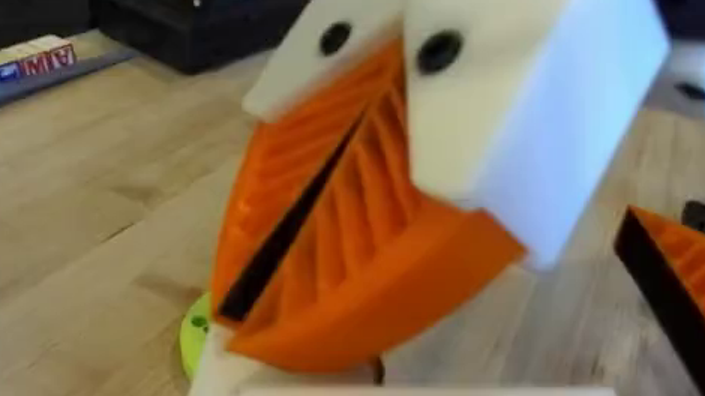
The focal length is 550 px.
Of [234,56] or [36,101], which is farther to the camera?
[234,56]

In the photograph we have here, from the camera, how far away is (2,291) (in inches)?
13.92

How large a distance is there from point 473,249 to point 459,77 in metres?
0.034

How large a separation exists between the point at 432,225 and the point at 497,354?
11.26 inches

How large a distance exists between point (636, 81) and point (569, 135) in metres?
0.024

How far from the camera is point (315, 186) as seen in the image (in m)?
0.129

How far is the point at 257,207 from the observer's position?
14.8 centimetres

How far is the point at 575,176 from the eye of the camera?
4.32 inches

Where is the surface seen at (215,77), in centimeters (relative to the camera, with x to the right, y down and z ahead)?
(-15.6, -13.8, 62.8)

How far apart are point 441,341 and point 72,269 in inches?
9.95

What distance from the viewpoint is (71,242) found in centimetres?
39.5

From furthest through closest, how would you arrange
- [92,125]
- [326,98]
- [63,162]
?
[92,125]
[63,162]
[326,98]

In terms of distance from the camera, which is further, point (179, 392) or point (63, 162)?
point (63, 162)

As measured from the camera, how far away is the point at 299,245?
11.9cm

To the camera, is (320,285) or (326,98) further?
(326,98)

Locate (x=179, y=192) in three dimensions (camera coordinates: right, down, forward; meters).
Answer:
(-0.143, -0.004, 0.455)

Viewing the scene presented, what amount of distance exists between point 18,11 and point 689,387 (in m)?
3.101

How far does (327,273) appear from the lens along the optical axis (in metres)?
0.112

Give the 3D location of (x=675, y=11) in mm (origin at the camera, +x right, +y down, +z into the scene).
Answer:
(70, -41, 116)

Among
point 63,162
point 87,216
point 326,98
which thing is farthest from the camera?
point 63,162

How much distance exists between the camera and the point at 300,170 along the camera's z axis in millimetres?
146

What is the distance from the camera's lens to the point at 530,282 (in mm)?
414

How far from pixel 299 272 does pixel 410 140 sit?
0.120 ft
